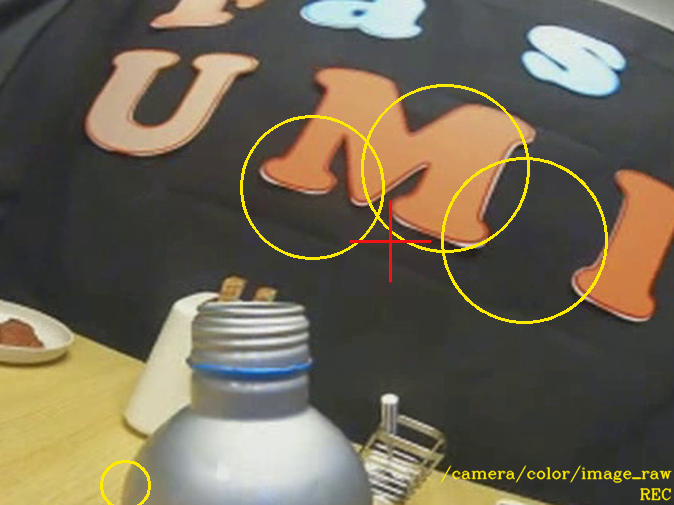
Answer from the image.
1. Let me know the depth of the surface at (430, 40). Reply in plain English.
About 34.0 inches from the camera.
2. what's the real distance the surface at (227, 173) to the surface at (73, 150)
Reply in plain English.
It comes to 13.5 inches.
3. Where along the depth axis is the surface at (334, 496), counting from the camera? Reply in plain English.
4.0 inches from the camera.
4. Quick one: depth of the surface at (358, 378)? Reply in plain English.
Somewhere near 32.1 inches.
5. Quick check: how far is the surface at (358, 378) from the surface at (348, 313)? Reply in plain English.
The distance is about 4.8 inches.
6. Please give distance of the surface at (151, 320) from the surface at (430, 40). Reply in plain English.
About 30.6 inches, straight-line.
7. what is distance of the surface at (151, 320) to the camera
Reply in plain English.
It's roughly 34.0 inches from the lens.
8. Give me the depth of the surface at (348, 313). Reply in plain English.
Its depth is about 32.6 inches.
